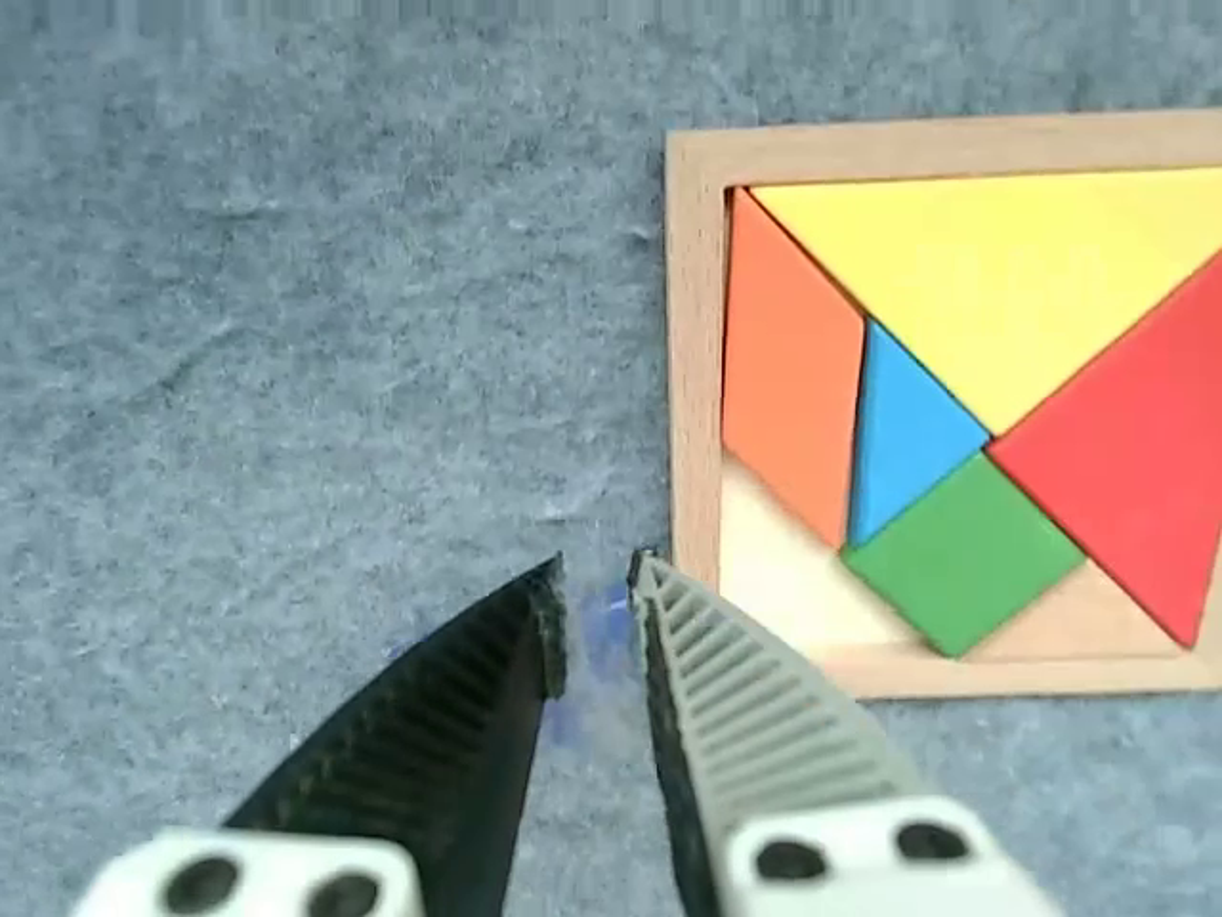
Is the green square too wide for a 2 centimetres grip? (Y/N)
Y
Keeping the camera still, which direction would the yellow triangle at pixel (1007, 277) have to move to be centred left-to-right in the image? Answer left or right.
Left
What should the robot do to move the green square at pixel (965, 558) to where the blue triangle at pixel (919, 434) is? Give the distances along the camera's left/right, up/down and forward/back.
Left by 1.3 centimetres, then up by 2.5 centimetres, then back by 0.9 centimetres
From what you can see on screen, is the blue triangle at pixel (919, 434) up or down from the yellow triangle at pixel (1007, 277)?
Down
